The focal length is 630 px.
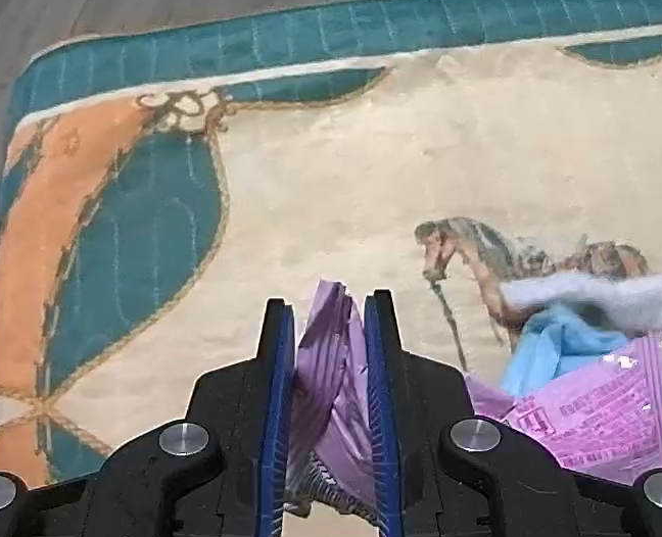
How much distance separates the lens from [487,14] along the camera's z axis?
1.112ft

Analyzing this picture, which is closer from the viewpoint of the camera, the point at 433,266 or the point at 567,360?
the point at 567,360

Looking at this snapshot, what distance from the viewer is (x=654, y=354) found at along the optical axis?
0.493 feet

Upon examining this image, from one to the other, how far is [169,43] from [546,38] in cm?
21.9

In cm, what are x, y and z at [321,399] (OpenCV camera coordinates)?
(-0.2, 2.5, 11.7)

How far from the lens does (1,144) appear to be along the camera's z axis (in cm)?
59.8

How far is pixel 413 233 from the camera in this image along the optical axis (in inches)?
11.63

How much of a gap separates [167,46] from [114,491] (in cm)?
30.5

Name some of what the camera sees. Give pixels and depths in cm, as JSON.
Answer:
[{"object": "pink-purple plastic wrapper", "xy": [332, 378], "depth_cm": 11.9}]

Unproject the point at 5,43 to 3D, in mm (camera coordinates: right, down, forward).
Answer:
(-401, -261, 659)

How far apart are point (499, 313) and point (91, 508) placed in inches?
9.21

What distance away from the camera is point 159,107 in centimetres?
31.5

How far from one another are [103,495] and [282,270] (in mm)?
218

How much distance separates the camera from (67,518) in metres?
0.075

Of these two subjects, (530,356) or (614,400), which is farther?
(530,356)

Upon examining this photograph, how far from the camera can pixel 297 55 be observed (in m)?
0.328

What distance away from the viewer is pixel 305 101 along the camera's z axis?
319 mm

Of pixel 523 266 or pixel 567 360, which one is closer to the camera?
pixel 567 360
